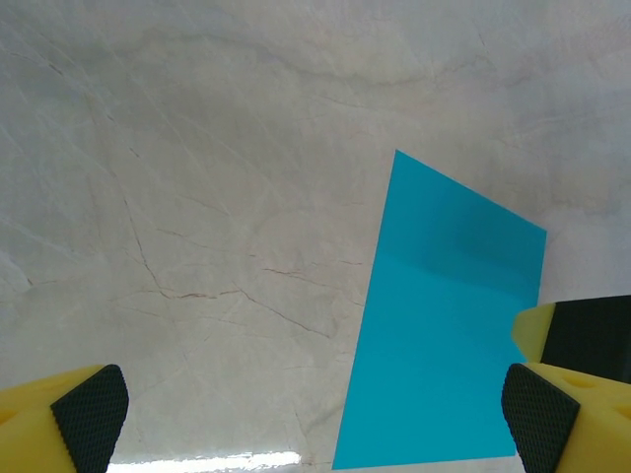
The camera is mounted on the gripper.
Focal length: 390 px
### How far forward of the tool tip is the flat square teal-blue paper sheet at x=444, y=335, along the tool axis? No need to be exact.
about 14 cm

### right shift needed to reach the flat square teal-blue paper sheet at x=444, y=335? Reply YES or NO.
YES

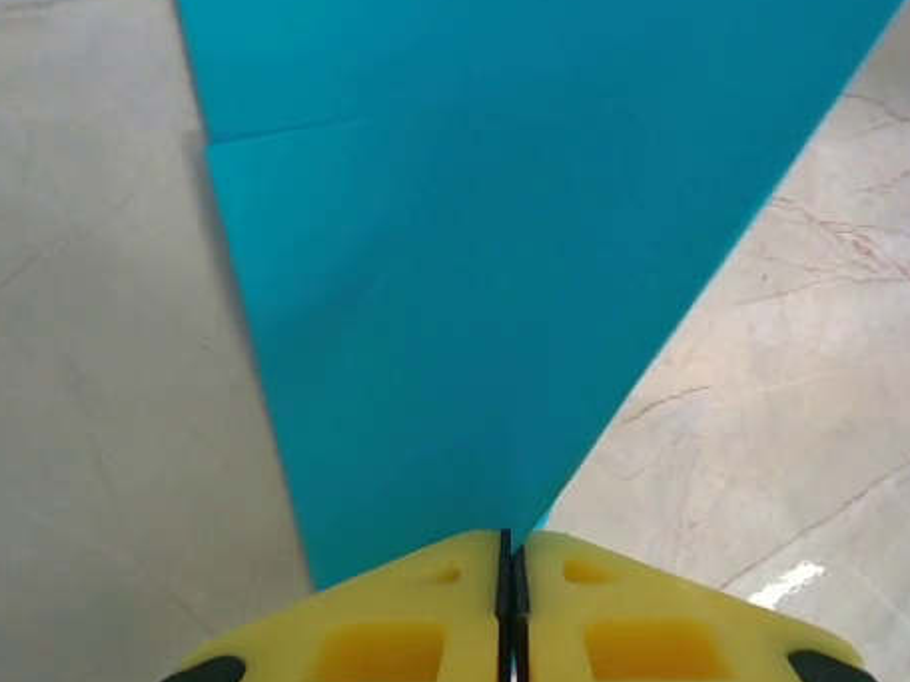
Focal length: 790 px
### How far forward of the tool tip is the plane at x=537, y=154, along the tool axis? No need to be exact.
about 4 cm

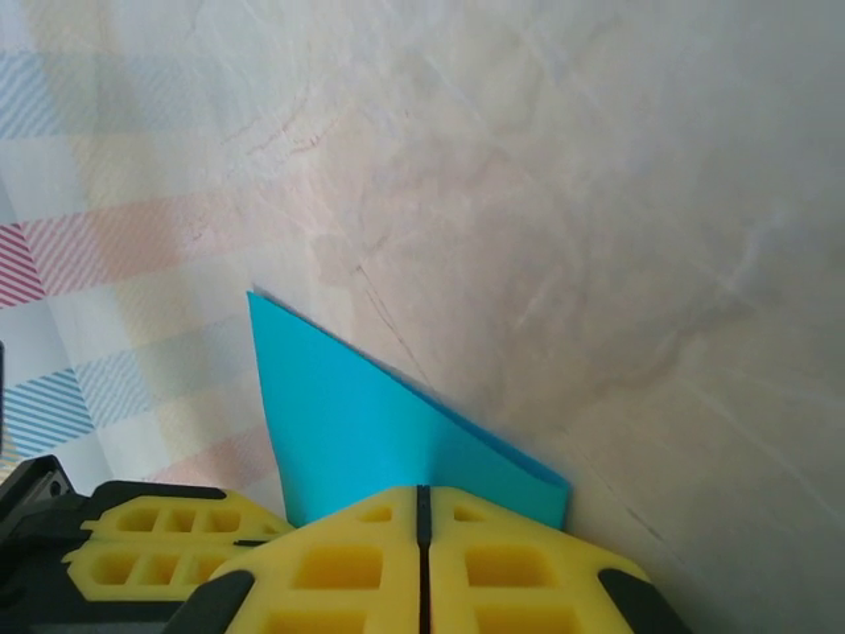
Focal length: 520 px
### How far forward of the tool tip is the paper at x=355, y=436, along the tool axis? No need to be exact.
about 2 cm

